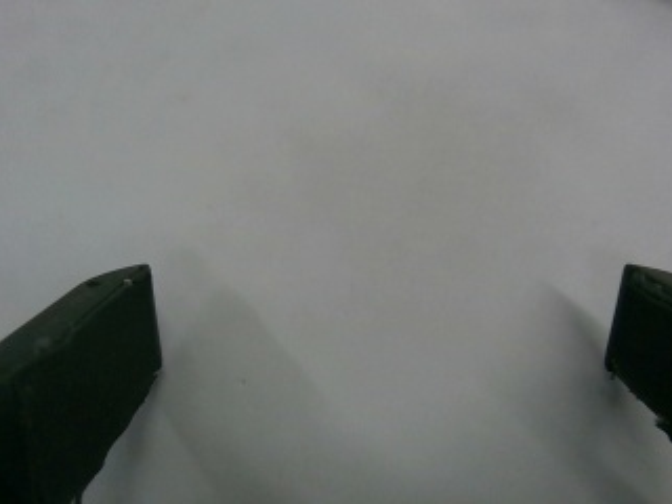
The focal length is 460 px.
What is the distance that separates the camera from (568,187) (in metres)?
0.118

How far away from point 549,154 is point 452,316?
2.15 inches

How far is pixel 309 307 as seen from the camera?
106 millimetres

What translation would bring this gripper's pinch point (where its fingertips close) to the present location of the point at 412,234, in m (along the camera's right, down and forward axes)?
(0.009, -0.011, 0.001)

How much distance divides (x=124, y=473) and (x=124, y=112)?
95 mm

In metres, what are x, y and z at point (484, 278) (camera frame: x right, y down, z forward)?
(0.035, 0.006, 0.108)

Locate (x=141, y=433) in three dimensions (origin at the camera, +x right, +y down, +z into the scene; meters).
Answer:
(-0.040, 0.038, 0.095)

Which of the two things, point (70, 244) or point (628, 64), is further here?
point (628, 64)

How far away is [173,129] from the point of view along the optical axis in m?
0.128

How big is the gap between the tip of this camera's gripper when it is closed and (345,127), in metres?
0.044

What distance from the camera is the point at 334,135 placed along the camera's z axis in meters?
0.126

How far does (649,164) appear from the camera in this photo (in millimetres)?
121

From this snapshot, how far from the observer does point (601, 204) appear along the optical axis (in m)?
0.116

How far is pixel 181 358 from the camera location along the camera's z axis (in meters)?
0.101

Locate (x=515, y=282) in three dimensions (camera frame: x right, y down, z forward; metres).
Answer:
(0.043, 0.007, 0.108)

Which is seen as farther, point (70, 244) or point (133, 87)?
point (133, 87)

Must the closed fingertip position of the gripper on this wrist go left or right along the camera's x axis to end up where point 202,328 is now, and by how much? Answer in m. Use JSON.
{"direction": "left", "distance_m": 0.040}

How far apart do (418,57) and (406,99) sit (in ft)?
0.056

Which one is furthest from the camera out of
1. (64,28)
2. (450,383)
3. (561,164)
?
(64,28)

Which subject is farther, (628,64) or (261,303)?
(628,64)

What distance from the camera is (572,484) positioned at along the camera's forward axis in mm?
90

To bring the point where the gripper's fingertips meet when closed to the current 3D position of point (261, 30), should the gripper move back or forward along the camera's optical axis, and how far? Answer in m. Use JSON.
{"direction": "forward", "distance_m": 0.031}

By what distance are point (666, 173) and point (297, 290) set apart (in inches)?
4.04

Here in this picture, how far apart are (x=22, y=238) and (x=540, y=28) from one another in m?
0.160

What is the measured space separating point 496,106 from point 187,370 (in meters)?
0.108

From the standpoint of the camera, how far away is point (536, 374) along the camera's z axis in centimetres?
9.9

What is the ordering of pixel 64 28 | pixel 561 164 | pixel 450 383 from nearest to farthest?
pixel 450 383, pixel 561 164, pixel 64 28
